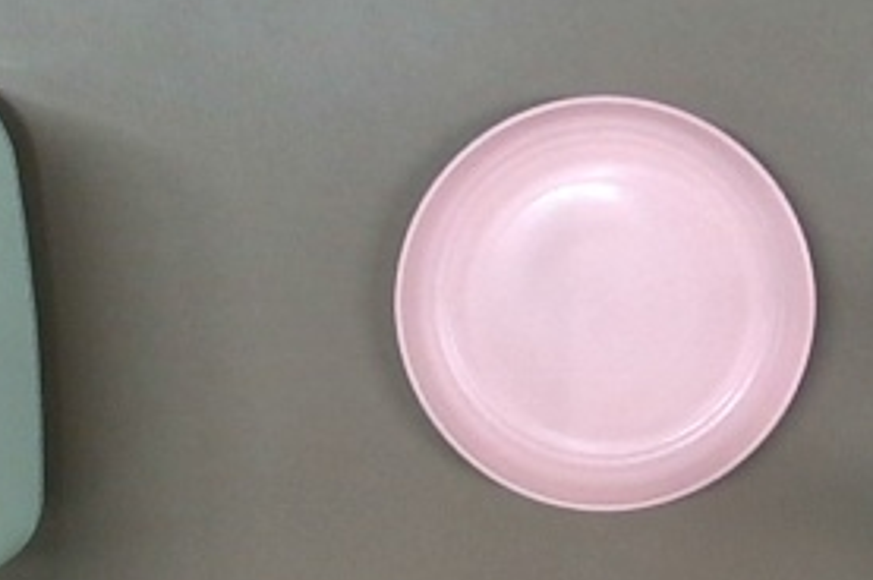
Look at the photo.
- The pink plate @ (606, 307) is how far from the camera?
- 60.0 cm
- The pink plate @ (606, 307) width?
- 20.3 cm
